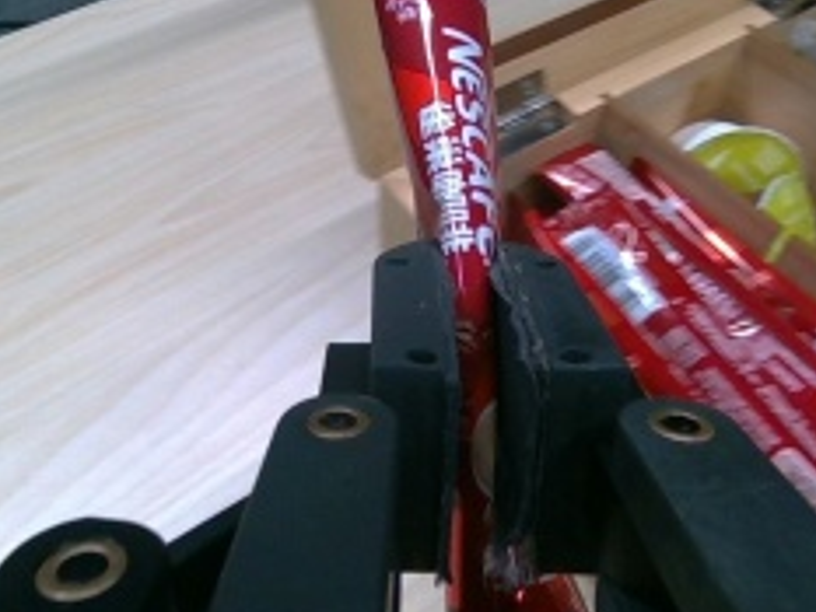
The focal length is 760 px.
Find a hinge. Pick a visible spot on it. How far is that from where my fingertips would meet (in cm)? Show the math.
Where the fingertips would meet: pixel (464, 320), depth ≈ 11.4 cm
Hinge: pixel (530, 113), depth ≈ 24.2 cm
Forward = object depth - fingertip depth = 24.2 - 11.4 = 12.8 cm
Right of the fingertips ≈ 3.2 cm
Down from the fingertips ≈ -5.7 cm
Distance = √(forward² + right² + down²) = √(12.8² + 3.2² + (-5.7)²) = 14.4 cm
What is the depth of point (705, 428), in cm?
7.2
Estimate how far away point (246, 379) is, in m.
0.27
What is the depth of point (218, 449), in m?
0.25
